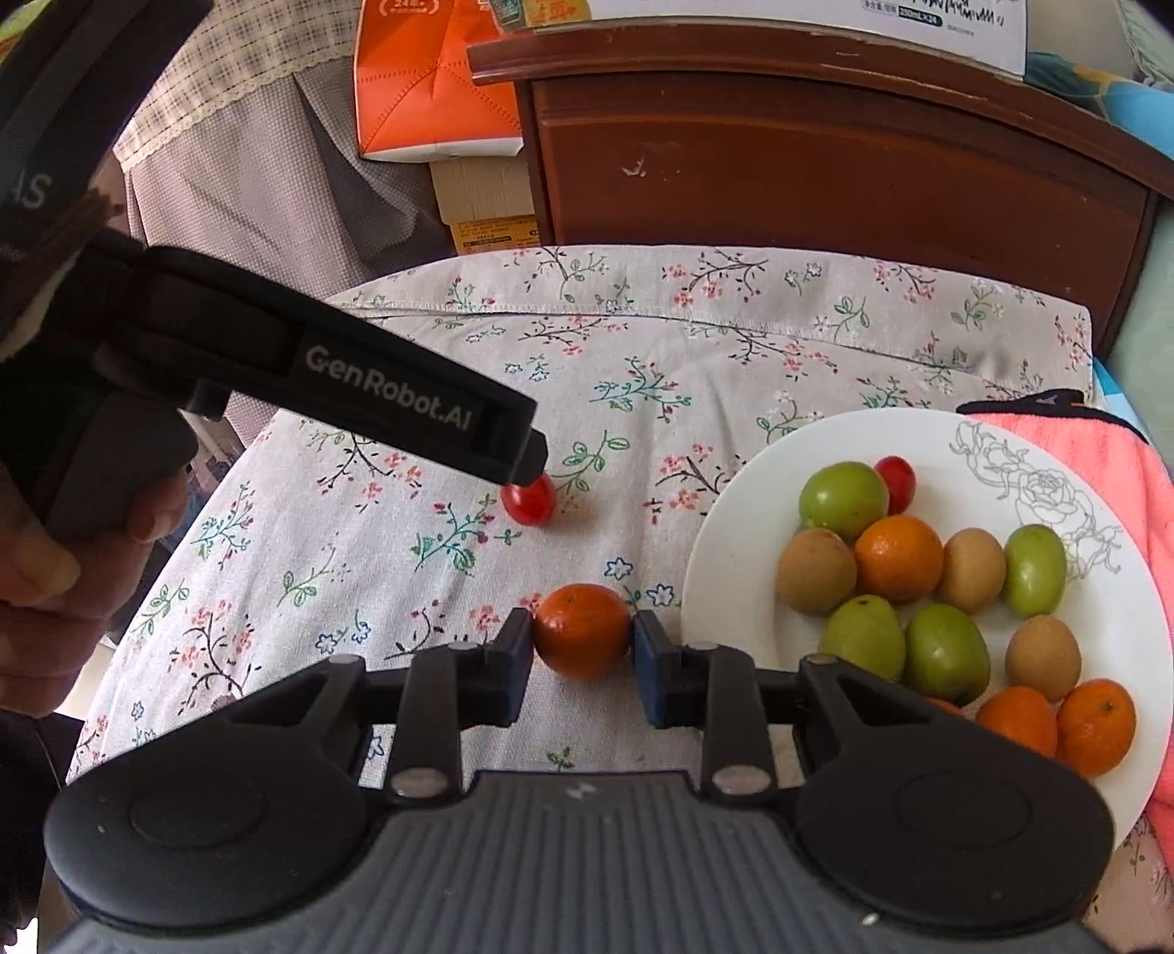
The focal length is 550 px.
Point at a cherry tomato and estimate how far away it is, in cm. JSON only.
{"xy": [532, 505], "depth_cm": 20.6}
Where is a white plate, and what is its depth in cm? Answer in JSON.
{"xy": [980, 475], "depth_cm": 18.5}
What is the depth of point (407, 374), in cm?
9.8
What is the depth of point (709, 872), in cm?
4.3
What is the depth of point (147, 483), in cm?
9.5
